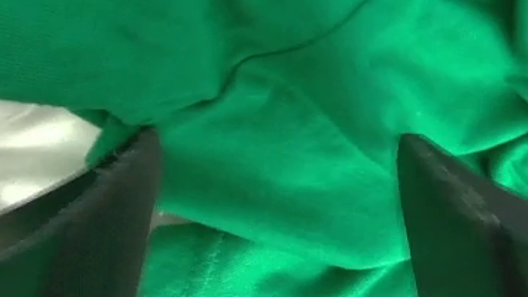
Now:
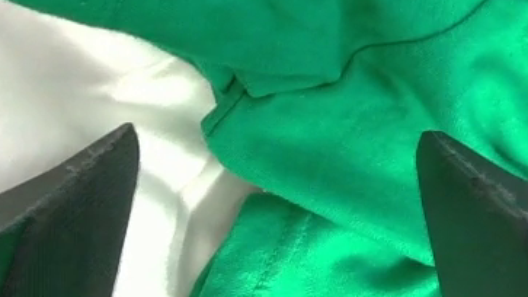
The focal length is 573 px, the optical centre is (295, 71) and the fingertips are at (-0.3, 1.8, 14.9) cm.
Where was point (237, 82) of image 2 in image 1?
[111, 115]
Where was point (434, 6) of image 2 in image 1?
[313, 9]
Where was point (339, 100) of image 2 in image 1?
[225, 116]
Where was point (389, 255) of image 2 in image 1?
[313, 265]
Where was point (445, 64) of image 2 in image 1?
[337, 66]
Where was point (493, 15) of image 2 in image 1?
[380, 10]
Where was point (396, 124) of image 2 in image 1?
[298, 132]
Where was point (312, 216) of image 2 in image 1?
[223, 238]
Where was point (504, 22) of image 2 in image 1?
[393, 16]
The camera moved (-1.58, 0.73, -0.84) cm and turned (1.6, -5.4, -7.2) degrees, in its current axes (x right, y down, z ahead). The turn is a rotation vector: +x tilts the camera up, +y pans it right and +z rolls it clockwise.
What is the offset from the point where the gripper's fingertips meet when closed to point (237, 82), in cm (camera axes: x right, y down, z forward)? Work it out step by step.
Same point in image 1: (111, 115)
Lens distortion: small
Without the rotation = (111, 115) rotated by (-1.6, 5.4, 7.2) degrees = (164, 110)
Parallax in x = 164 − 237 = -73 px
Pixels from centre = 164 − 295 = -131 px
Depth = (focal length × move right − pixels from centre × move ahead) ÷ parallax = (573 × (-1.58) − (-131) × (-0.84)) ÷ (-73) = (-905.34 − 110.04) ÷ (-73) = -1015.38 ÷ (-73) = 13.9 cm
Right of the camera = (x − centre x) × depth ÷ focal length = (237 − 295) × 13.9 ÷ 573 = -1.4 cm
Down from the camera = (y − centre y) × depth ÷ focal length = (82 − 71) × 13.9 ÷ 573 = 0.3 cm
Offset = (right, down, depth) − fingertips = (-1.4, 0.3, 13.9) − (-0.3, 1.8, 14.9) = (-1.1, -1.5, -1.0) cm
Would closing now pinch that exact spot? maybe
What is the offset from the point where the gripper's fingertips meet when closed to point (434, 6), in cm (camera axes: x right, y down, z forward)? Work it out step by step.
Same point in image 1: (313, 9)
Lens distortion: small
Without the rotation = (313, 9) rotated by (-1.6, 5.4, 7.2) degrees = (374, 31)
Parallax in x = 374 − 434 = -60 px
Pixels from centre = 374 − 295 = 79 px
Depth = (focal length × move right − pixels from centre × move ahead) ÷ parallax = (573 × (-1.58) − 79 × (-0.84)) ÷ (-60) = (-905.34 − (-66.36)) ÷ (-60) = -838.98 ÷ (-60) = 14.0 cm
Right of the camera = (x − centre x) × depth ÷ focal length = (434 − 295) × 14.0 ÷ 573 = 3.4 cm
Down from the camera = (y − centre y) × depth ÷ focal length = (6 − 71) × 14.0 ÷ 573 = -1.6 cm
Offset = (right, down, depth) − fingertips = (3.4, -1.6, 14.0) − (-0.3, 1.8, 14.9) = (3.7, -3.4, -0.9) cm
Would closing now pinch that exact spot? no
